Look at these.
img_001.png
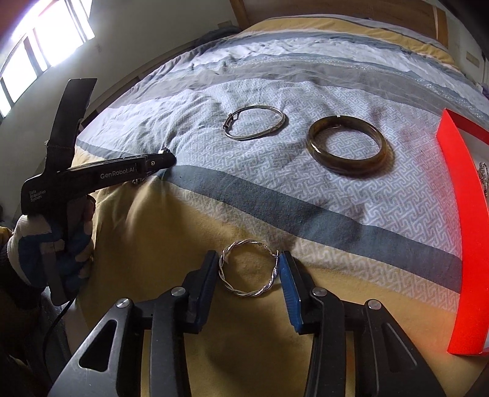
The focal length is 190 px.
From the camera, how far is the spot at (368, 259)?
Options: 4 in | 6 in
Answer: 4 in
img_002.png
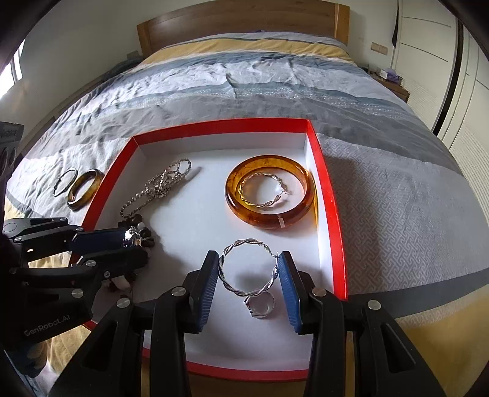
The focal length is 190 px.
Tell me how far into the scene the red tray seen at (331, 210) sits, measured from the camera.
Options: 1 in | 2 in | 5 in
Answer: 5 in
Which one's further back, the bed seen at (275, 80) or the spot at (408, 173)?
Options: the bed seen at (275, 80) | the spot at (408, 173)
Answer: the bed seen at (275, 80)
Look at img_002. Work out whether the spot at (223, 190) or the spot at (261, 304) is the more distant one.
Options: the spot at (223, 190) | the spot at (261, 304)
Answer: the spot at (223, 190)
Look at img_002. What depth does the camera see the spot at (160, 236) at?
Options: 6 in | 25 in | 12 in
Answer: 6 in
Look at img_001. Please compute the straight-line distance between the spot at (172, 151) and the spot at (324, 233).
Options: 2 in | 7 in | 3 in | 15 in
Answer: 7 in
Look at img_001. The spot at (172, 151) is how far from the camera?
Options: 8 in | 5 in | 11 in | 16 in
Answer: 8 in
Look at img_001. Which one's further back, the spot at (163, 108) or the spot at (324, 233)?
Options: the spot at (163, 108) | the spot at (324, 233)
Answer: the spot at (163, 108)
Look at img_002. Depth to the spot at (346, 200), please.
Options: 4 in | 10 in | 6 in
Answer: 6 in
